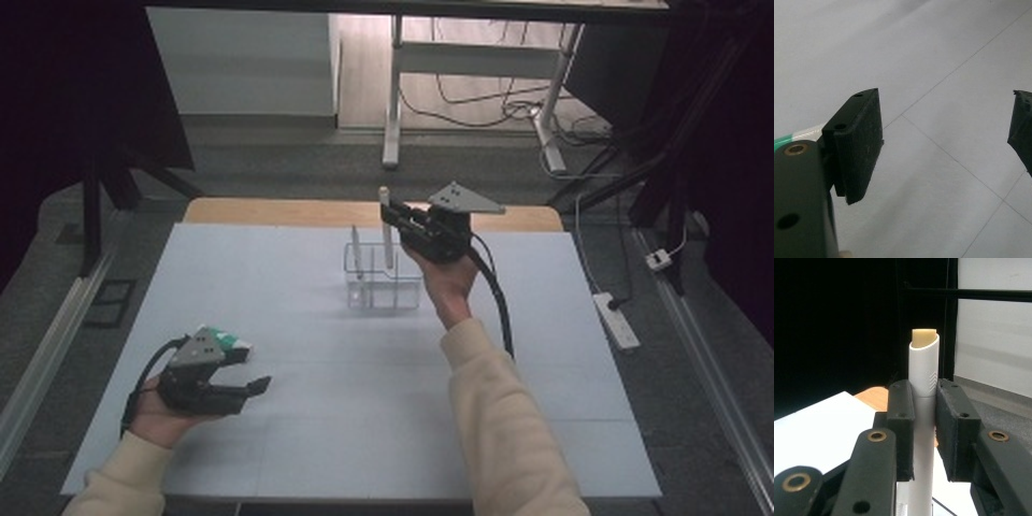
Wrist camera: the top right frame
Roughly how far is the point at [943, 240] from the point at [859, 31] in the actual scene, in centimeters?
They're about 19.1 cm apart.
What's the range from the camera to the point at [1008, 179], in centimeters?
Around 14.8 cm.
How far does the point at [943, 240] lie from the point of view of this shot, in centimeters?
Roughly 13.2 cm from the viewpoint.
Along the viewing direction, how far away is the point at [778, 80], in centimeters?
That's 19.7 cm.
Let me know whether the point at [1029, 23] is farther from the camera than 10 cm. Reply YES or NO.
YES
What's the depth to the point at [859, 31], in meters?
The camera is 0.224 m from the point at [859, 31].
